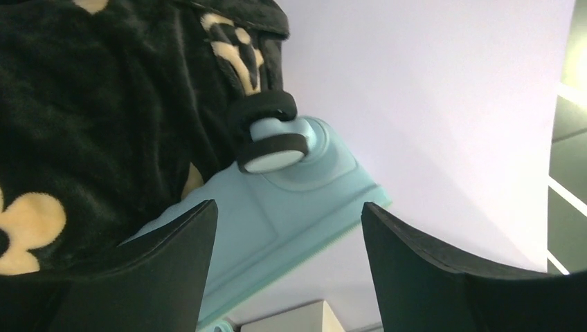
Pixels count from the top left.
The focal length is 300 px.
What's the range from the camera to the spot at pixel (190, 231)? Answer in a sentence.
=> The distance from the camera to the spot at pixel (190, 231) is 11.0cm.
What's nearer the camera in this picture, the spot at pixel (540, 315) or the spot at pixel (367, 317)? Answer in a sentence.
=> For the spot at pixel (540, 315) versus the spot at pixel (367, 317), closer to the camera is the spot at pixel (540, 315).
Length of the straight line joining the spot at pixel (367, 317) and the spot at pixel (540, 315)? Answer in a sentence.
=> The real-world distance between the spot at pixel (367, 317) and the spot at pixel (540, 315) is approximately 108.2cm.
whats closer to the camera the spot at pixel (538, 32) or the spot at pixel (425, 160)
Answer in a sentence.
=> Of the spot at pixel (538, 32) and the spot at pixel (425, 160), the one in front from the camera's view is the spot at pixel (538, 32).
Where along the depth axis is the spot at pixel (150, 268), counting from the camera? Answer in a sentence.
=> From where the picture was taken, the spot at pixel (150, 268) is about 7.9cm away.
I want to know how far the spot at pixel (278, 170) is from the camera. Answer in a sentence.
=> In this image, the depth of the spot at pixel (278, 170) is roughly 25.8cm.
